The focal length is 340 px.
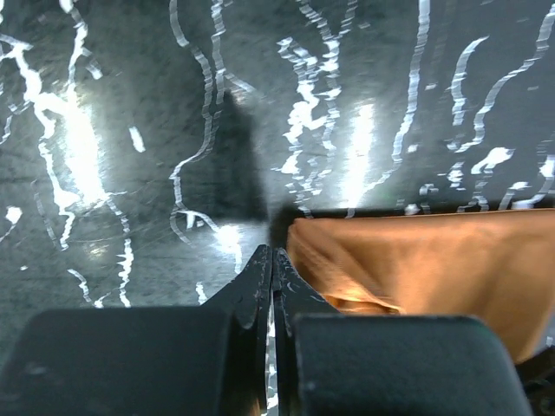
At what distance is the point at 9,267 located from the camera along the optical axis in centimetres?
14.6

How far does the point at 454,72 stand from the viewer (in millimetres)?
160

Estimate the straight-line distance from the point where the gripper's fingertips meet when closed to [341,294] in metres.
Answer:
0.033

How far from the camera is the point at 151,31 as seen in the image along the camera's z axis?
0.124m

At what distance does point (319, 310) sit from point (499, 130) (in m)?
0.162

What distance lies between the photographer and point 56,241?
0.147 m

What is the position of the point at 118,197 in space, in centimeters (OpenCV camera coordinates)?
(-6.9, -0.6, 14.5)

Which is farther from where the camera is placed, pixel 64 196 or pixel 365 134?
pixel 365 134

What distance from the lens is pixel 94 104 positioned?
0.129 metres

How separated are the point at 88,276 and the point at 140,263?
24 mm

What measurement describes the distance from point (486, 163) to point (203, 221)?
0.157 meters

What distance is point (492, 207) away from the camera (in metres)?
0.202

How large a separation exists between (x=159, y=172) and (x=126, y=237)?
0.116 feet

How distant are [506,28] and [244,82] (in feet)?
0.416

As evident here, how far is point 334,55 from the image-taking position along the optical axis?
0.143 m

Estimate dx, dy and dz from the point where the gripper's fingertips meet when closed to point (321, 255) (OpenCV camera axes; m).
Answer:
(0.021, 0.001, 0.005)

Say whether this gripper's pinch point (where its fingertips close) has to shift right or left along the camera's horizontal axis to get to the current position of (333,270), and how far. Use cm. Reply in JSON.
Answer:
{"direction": "right", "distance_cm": 2.5}

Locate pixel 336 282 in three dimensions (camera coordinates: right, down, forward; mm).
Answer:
(24, 29, 140)

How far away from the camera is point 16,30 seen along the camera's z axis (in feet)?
0.375

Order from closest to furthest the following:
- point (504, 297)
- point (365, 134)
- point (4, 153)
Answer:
point (4, 153) → point (365, 134) → point (504, 297)

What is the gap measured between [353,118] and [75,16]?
116mm

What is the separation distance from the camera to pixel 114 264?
158 millimetres

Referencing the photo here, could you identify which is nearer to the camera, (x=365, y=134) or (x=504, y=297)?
(x=365, y=134)

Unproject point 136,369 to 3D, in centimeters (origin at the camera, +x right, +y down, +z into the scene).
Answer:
(-1.3, 1.5, 3.1)

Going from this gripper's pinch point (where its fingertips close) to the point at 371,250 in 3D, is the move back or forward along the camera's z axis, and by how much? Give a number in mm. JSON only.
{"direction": "forward", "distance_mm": 33}

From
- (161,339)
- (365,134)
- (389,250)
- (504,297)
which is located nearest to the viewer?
(161,339)
